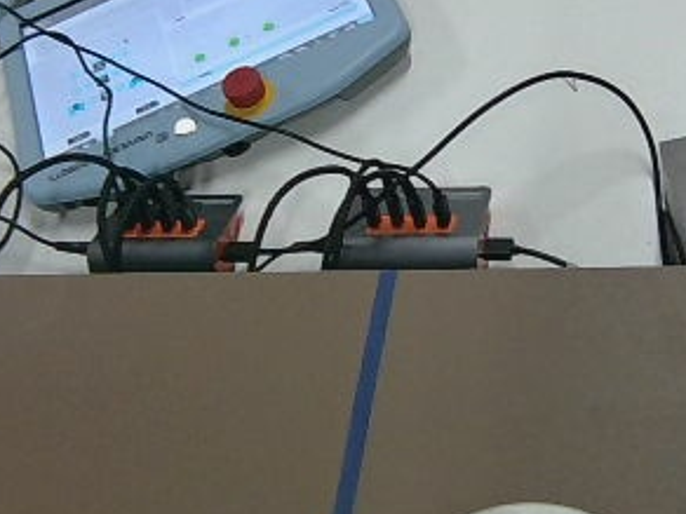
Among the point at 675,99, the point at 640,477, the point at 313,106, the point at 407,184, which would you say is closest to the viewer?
the point at 640,477

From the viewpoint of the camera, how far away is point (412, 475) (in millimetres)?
516

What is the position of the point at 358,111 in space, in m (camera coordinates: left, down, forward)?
(-0.011, -0.105, 0.782)

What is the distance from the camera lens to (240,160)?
784mm

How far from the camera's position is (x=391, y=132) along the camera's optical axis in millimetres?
763

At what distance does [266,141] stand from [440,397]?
1.031 feet

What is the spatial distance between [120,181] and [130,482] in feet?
0.844

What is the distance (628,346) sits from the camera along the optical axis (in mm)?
515

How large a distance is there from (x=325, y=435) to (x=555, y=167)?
0.266m

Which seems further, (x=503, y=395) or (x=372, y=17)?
(x=372, y=17)

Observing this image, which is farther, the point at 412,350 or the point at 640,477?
the point at 412,350

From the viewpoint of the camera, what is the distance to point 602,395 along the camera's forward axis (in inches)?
19.90

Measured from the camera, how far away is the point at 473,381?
530 millimetres

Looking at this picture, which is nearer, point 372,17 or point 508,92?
point 508,92

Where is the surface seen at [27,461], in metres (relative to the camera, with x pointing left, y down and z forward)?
(0.161, 0.105, 0.585)

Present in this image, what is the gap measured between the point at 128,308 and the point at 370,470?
0.581ft

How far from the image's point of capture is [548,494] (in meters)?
0.490

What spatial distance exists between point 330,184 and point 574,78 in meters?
0.185

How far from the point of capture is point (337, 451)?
1.750 ft

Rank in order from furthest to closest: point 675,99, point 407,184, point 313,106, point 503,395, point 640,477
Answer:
1. point 313,106
2. point 675,99
3. point 407,184
4. point 503,395
5. point 640,477

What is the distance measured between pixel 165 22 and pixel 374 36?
0.589ft

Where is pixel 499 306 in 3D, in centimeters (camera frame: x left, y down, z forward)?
(-7.9, 2.5, 54.6)

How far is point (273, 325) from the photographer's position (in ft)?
1.908
